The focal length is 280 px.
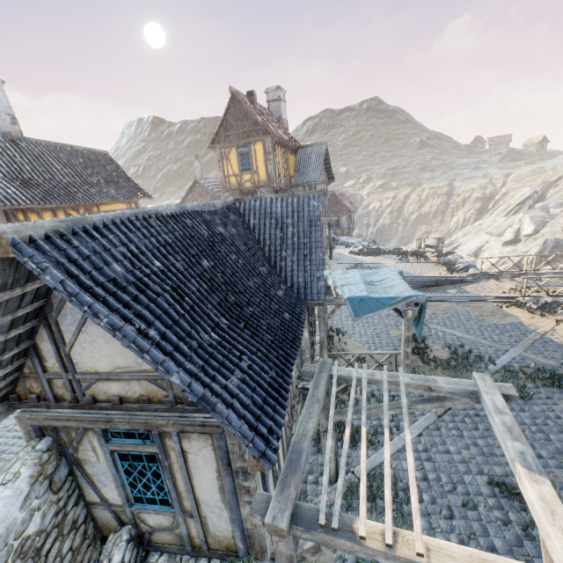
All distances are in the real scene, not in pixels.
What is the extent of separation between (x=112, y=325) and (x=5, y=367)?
261 centimetres

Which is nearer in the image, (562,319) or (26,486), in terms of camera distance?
(26,486)

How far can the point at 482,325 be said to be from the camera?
12625 millimetres

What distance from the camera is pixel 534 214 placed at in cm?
3831

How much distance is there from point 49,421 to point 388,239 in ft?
206

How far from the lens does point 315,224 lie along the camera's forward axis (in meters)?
9.19

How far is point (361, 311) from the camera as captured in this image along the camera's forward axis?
29.9 ft

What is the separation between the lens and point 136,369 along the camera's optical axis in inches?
168

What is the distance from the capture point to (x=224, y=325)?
477cm

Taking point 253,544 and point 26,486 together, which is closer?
point 26,486

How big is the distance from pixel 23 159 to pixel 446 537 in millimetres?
18495

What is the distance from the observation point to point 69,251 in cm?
335

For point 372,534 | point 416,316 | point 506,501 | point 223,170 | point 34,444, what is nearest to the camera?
point 372,534

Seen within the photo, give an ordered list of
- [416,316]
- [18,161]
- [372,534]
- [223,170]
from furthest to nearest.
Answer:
1. [223,170]
2. [18,161]
3. [416,316]
4. [372,534]

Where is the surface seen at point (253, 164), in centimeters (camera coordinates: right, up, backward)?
(-186, 789, -1891)

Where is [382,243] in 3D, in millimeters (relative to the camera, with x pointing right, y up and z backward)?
(21424, 8139, -59875)

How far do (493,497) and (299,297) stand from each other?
6.10m

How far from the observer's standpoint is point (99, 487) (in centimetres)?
498

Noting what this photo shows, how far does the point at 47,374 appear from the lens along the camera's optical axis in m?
4.54

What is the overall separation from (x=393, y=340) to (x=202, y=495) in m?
9.68

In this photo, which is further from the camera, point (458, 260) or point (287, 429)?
point (458, 260)

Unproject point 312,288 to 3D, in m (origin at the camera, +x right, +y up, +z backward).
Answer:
(0.93, -0.22, -8.37)

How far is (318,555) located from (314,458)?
418 cm
